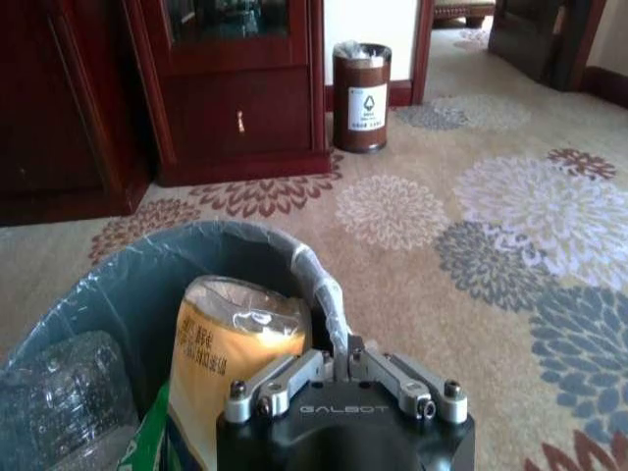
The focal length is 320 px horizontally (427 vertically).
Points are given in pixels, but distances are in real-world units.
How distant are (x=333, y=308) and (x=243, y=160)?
0.98 meters

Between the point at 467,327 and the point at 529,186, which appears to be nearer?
the point at 467,327

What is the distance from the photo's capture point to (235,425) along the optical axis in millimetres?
110

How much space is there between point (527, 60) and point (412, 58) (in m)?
0.89

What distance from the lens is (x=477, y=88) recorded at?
1739mm

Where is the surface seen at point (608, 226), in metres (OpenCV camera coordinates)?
(0.806, -0.032, 0.878)

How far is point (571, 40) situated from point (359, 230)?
1.55m

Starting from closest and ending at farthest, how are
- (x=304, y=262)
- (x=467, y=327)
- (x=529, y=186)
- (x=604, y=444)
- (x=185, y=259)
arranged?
(x=304, y=262), (x=185, y=259), (x=604, y=444), (x=467, y=327), (x=529, y=186)

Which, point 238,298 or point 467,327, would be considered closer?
point 238,298

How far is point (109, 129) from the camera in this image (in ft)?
3.00

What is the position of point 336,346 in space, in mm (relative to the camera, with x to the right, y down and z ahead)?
(10, 43, 175)

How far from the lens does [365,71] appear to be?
3.624ft

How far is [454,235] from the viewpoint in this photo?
87.4 centimetres

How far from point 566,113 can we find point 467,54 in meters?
1.01

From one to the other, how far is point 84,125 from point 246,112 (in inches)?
17.76

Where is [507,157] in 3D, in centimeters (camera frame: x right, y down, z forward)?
(70.2, -23.2, 117.1)

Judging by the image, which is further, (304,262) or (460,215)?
(460,215)

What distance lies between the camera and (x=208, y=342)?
151 millimetres

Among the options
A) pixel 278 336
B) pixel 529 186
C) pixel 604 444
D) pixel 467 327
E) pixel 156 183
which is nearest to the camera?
pixel 278 336

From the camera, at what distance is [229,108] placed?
102.9 cm

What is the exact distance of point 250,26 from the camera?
0.95 m

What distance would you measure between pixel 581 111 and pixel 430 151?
83.9 cm

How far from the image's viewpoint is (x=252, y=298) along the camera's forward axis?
18.0 centimetres
